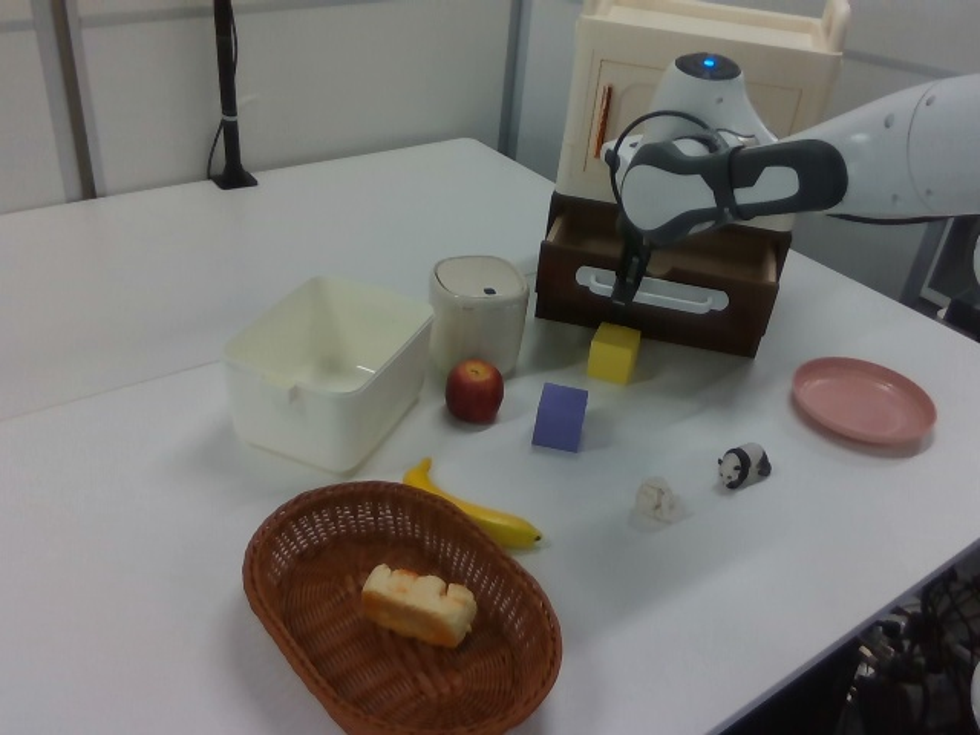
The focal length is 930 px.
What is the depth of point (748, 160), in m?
0.821
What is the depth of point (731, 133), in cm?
94.9
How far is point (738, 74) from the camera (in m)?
0.959
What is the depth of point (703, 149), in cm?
91.8
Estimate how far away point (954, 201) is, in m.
0.722
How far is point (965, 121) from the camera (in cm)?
68.7
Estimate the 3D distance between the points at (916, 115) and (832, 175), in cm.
7.5
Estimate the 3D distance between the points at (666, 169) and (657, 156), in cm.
2.0
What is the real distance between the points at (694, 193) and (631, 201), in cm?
7.7
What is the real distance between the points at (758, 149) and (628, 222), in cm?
29.5
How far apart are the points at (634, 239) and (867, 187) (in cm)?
37.5
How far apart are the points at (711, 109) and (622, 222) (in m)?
0.197
